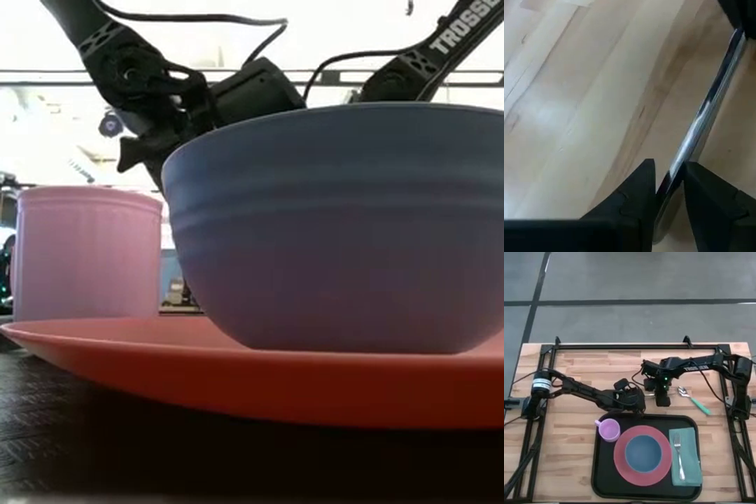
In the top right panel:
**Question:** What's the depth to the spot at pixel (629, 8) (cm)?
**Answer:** 16.7 cm

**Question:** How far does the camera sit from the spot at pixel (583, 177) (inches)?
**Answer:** 5.4 in

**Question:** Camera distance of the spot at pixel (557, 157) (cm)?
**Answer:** 14.9 cm

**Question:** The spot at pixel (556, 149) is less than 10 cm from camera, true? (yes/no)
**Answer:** no

